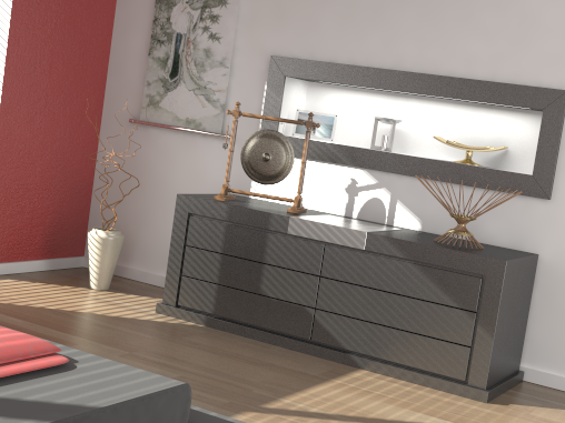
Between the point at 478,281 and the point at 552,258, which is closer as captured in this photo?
the point at 478,281

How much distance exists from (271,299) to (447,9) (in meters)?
1.64

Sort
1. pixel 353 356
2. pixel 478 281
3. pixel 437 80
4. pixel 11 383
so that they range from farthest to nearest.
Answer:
1. pixel 437 80
2. pixel 353 356
3. pixel 478 281
4. pixel 11 383

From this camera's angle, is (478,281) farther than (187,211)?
No

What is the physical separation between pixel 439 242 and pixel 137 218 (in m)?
2.04

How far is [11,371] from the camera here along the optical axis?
253 cm

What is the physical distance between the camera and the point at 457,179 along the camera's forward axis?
4742 mm

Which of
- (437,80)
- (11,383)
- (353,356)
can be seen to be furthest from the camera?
(437,80)

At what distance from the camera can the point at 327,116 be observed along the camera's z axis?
5.27 meters

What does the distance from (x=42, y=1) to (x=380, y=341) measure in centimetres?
257

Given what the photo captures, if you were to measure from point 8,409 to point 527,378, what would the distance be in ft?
9.54

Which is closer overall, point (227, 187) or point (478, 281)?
point (478, 281)

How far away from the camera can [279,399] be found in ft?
12.3

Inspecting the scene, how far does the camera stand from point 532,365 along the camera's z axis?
4.59 m

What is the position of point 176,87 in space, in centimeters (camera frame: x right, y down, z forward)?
(-59, -70, 556)

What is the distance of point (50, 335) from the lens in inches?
167

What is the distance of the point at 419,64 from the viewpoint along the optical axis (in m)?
4.85

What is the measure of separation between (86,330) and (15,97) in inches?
58.9

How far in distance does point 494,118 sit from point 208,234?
1.54 metres

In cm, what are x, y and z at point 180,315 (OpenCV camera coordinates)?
(-50, 51, 488)

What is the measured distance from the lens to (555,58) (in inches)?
178

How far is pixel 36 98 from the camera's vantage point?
5.36 meters

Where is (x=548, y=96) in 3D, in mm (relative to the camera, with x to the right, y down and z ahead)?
(1232, -535, 4515)
